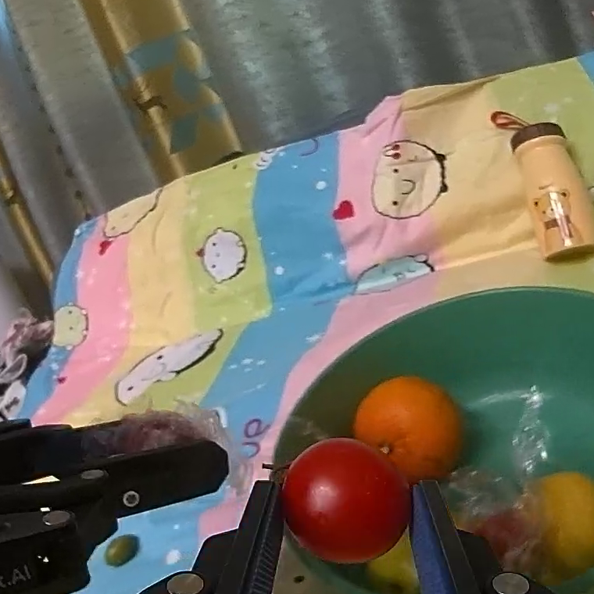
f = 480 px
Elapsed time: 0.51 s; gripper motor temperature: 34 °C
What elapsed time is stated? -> The stated elapsed time is 0.51 s.
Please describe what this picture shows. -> A robotic gripper holds a round red fruit beside a green bowl containing an orange and other produce, on a colourful cartoon-patterned cloth with a bottle standing behind.
between the yellow fruit at (574,524) and the orange at (409,424) which is further from camera -> the orange
how wide is the bare red tomato at (346,500), more than 2 cm? -> yes
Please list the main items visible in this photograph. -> Gripper, red fruit, orange, green bowl, bottle, patterned cloth
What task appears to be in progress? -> Sorting or moving fruit
